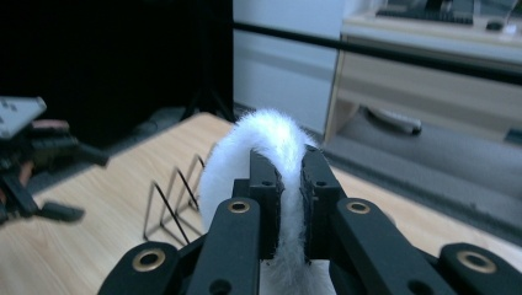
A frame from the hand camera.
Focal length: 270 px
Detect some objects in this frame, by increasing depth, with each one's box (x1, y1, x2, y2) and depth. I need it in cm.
wooden desk: [0, 114, 522, 294], 41.3 cm
black wire rack: [143, 155, 204, 246], 51.2 cm
black computer mouse: [486, 21, 504, 31], 110.4 cm
wooden desk: [325, 11, 522, 143], 112.9 cm
black keyboard: [375, 10, 473, 26], 125.3 cm

